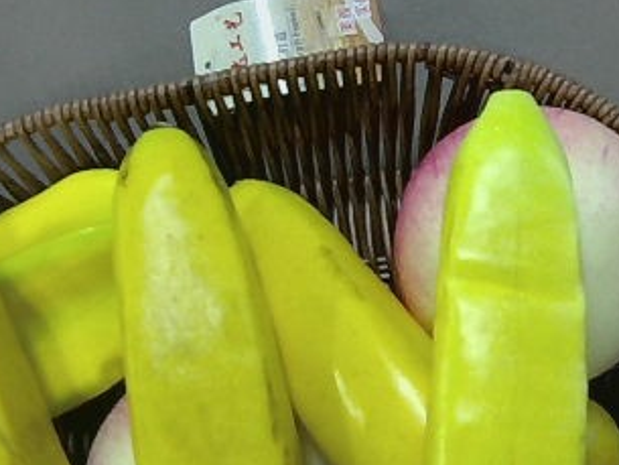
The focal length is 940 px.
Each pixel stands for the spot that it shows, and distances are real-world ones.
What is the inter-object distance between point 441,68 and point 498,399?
135mm

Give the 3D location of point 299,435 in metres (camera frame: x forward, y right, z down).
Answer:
(0.252, -0.002, 0.053)

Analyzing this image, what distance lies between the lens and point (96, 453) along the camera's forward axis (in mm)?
275

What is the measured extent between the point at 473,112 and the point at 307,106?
0.184 ft

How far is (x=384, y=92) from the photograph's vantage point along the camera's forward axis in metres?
0.312

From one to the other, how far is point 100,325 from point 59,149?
68 millimetres

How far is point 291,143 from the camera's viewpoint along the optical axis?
12.79 inches

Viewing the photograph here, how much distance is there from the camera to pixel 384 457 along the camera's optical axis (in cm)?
23.5

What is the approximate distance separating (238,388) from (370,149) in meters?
0.119

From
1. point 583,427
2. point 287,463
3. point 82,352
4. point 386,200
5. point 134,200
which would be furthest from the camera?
point 386,200

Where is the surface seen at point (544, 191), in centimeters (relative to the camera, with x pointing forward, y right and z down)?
(21.3, 5.5, -0.9)

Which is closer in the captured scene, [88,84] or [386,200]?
[386,200]

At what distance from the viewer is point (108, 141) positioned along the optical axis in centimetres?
32.1

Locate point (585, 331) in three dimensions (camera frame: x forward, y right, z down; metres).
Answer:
(0.203, 0.061, 0.022)

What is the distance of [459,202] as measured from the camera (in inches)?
8.52

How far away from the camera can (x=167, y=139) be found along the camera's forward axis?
0.872ft

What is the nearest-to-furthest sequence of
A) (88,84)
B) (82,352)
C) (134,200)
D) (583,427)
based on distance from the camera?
(583,427), (134,200), (82,352), (88,84)

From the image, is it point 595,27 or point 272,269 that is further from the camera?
point 595,27

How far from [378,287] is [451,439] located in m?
0.073

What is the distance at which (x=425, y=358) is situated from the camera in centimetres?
24.2

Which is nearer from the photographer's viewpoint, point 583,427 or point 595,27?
point 583,427

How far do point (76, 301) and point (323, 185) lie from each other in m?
0.093

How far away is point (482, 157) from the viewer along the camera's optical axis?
0.719 feet
